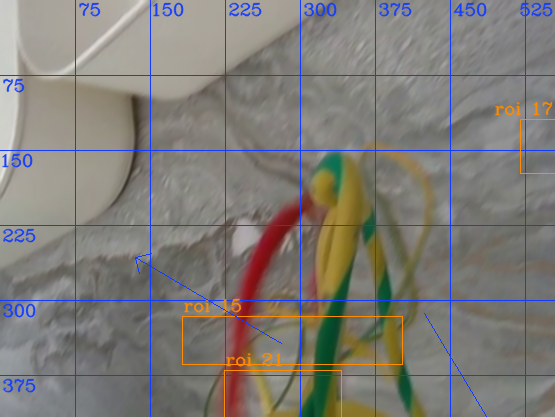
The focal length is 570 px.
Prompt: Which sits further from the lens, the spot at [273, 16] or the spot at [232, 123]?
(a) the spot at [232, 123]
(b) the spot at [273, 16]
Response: a

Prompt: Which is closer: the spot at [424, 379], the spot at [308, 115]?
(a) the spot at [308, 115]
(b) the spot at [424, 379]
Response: b

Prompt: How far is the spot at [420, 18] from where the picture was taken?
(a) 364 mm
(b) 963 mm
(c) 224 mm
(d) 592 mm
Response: c

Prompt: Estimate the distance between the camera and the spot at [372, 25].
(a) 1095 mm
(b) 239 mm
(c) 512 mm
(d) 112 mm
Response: b

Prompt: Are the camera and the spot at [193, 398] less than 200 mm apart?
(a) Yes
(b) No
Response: b

